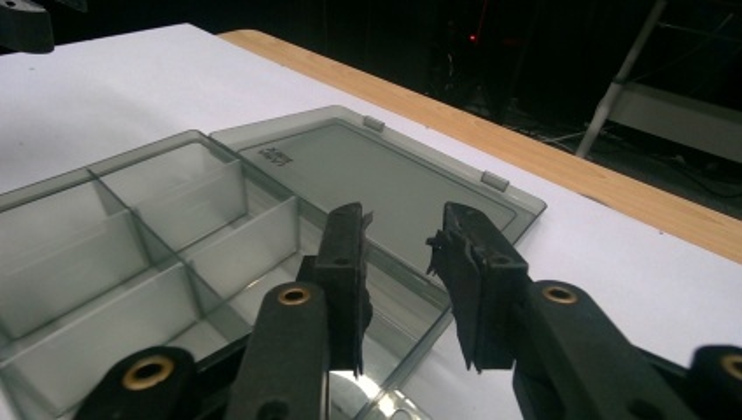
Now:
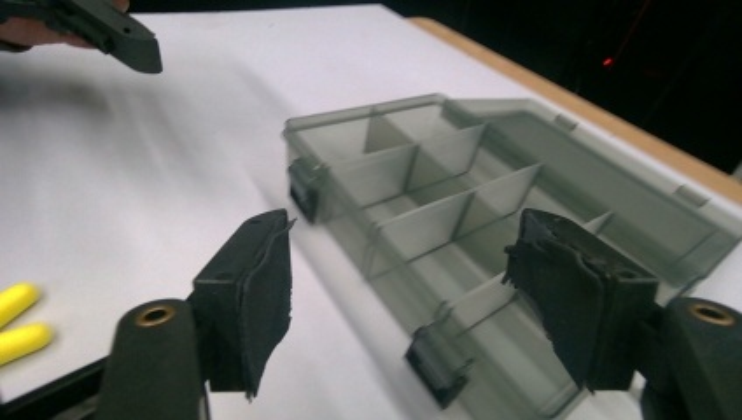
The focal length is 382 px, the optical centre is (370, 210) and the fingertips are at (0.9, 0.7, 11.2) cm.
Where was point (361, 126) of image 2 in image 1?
[87, 192]
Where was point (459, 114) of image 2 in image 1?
[219, 150]
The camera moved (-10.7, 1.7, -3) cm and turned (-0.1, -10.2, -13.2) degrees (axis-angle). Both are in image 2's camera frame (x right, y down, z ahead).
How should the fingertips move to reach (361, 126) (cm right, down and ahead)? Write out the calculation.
Match in image 1: (87, 192)
Lens distortion: small
With the camera's turn undone = (87, 192) rotated by (0.1, 10.2, 13.2) degrees = (190, 143)
Parallax in x = 190 - 361 = -171 px
Pixels from centre = 190 - 370 = -180 px
Depth = (focal length · move right - pixels from centre · move ahead) / parallax = (382 · (-10.7) - (-180) · (-3)) / (-171) = (-4087.4 - 540) / (-171) = -4627.4 / (-171) = 27.1 cm
Right of the camera = (x - centre x) · depth / focal length = (361 - 370) · 27.1 / 382 = -0.6 cm
Down from the camera = (y - centre y) · depth / focal length = (126 - 210) · 27.1 / 382 = -6.0 cm
From the fingertips = (right, down, depth) - fingertips = (-0.6, -6.0, 27.1) - (0.9, 0.7, 11.2) = (-1.5, -6.7, 15.9) cm
Is that point where the fingertips would close? no
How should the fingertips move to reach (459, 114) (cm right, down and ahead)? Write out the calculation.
Match in image 1: (219, 150)
Lens distortion: small
With the camera's turn undone = (219, 150) rotated by (0.1, 10.2, 13.2) degrees = (309, 128)
Parallax in x = 309 - 459 = -150 px
Pixels from centre = 309 - 370 = -61 px
Depth = (focal length · move right - pixels from centre · move ahead) / parallax = (382 · (-10.7) - (-61) · (-3)) / (-150) = (-4087.4 - 183) / (-150) = -4270.4 / (-150) = 28.5 cm
Right of the camera = (x - centre x) · depth / focal length = (459 - 370) · 28.5 / 382 = 6.6 cm
Down from the camera = (y - centre y) · depth / focal length = (114 - 210) · 28.5 / 382 = -7.2 cm
From the fingertips = (right, down, depth) - fingertips = (6.6, -7.2, 28.5) - (0.9, 0.7, 11.2) = (5.7, -7.9, 17.3) cm
Is that point where the fingertips would close? no
